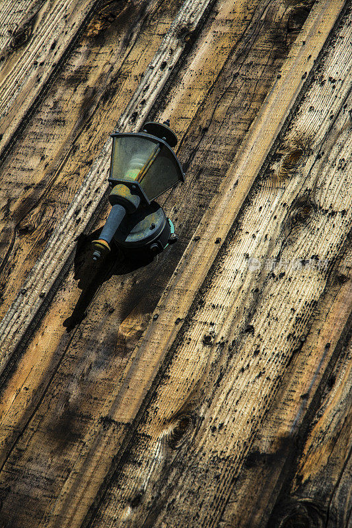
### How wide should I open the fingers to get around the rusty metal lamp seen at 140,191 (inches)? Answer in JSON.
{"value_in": 5.6}

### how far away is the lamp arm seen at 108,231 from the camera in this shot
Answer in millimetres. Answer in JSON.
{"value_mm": 1088}

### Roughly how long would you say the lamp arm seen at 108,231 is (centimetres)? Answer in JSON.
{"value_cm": 11.4}

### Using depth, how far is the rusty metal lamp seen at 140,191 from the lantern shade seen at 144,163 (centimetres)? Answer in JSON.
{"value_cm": 5.4}

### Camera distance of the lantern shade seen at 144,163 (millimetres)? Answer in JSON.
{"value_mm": 1106}

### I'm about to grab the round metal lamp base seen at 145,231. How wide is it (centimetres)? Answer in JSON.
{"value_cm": 12.0}

